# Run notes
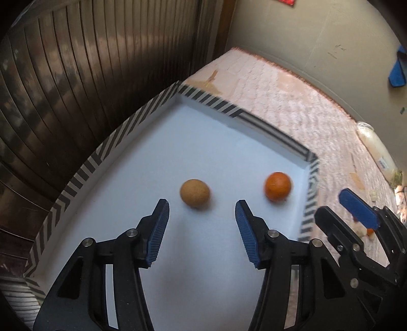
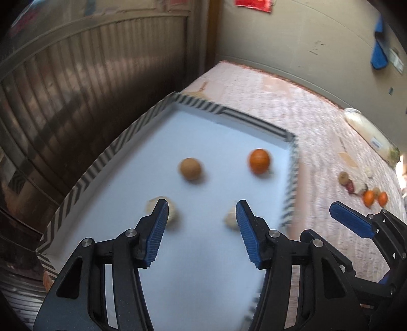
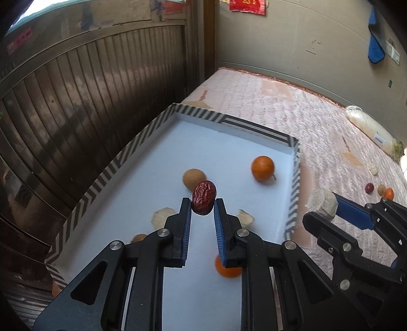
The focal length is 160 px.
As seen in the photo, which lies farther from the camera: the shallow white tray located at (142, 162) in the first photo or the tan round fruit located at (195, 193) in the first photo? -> shallow white tray
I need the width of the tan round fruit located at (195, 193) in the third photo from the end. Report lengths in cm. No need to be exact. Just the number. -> 3
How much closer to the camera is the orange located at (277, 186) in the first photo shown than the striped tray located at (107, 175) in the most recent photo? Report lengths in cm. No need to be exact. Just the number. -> 3
